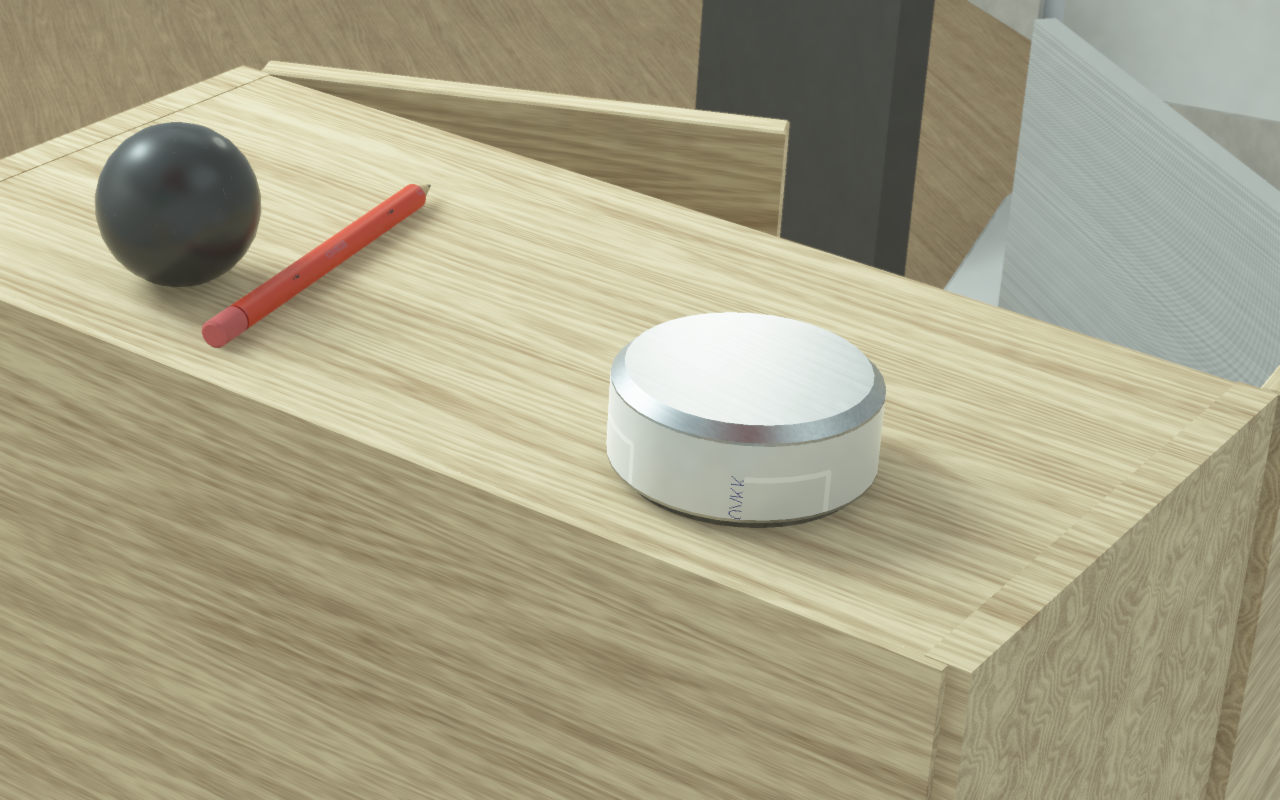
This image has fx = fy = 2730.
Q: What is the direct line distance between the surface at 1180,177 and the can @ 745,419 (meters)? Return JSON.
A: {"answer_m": 1.39}
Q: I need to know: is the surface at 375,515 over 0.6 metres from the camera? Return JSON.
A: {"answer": true}
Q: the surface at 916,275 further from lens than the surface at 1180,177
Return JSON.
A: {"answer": true}
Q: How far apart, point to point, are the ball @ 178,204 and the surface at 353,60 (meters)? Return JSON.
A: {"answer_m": 4.56}
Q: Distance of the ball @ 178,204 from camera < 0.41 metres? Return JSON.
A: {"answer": false}
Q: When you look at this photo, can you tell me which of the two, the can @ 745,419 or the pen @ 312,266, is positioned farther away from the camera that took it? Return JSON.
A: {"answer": "pen"}
